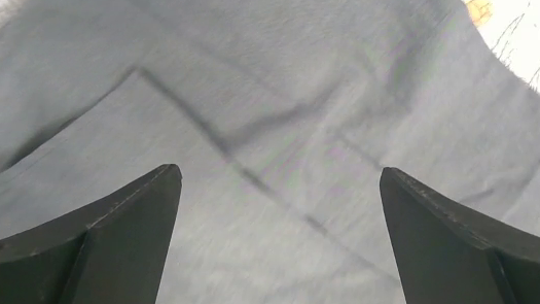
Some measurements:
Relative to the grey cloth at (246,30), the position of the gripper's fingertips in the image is lower.
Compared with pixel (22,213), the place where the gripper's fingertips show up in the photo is higher.
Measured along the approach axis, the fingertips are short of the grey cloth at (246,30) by 10 centimetres.
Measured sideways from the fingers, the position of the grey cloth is 2 centimetres to the left.
